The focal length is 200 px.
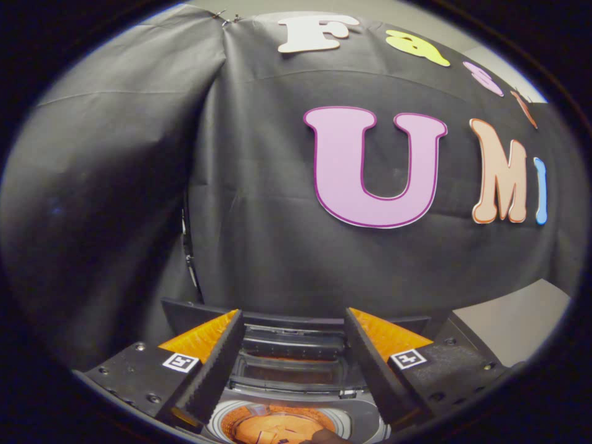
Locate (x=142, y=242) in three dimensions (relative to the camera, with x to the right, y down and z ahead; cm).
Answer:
(-27.0, 3.7, 28.0)

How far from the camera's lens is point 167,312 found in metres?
0.200

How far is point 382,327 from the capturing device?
10.3 centimetres

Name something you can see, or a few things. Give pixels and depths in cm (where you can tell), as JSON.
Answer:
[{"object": "black cloth wall", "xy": [269, 246], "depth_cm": 43.6}, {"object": "washing machine", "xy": [293, 385]}]

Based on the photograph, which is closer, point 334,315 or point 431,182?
point 431,182

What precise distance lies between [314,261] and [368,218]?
15.7 centimetres

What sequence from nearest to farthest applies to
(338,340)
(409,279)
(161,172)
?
(338,340) → (161,172) → (409,279)

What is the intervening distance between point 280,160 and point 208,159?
0.149 m

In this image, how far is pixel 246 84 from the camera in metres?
0.356

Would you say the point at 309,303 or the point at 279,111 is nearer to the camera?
the point at 279,111

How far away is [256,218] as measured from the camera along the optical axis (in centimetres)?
42.8

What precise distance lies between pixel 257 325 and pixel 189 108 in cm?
43.3

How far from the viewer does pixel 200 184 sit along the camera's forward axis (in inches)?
14.22

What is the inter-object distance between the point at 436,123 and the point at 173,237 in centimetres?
63.0

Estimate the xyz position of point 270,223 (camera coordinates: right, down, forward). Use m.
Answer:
(-0.055, 0.004, 0.430)

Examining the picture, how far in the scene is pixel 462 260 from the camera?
14.47 inches

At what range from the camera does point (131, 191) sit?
0.237 meters

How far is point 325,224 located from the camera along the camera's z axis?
1.365 ft
